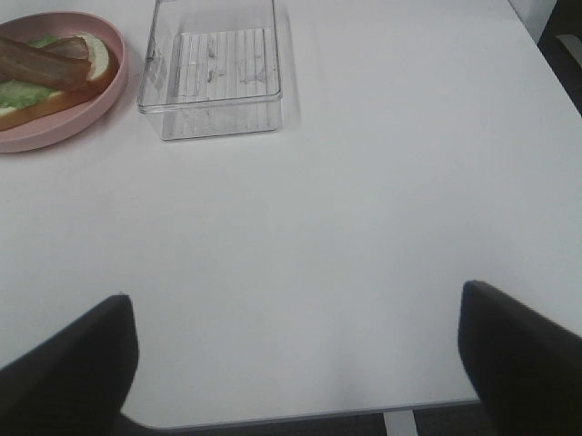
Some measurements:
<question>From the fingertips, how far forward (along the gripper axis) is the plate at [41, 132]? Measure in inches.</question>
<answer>12.9 in.</answer>
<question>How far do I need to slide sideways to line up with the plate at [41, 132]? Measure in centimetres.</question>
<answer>22.6 cm left.</answer>
